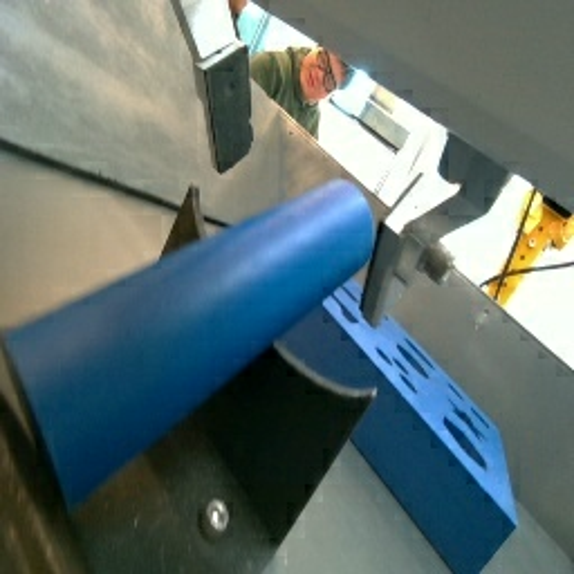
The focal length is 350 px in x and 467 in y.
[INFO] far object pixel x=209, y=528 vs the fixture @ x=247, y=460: The fixture @ x=247, y=460.
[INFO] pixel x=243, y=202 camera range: 513 mm.
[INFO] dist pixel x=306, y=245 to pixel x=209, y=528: 91 mm.
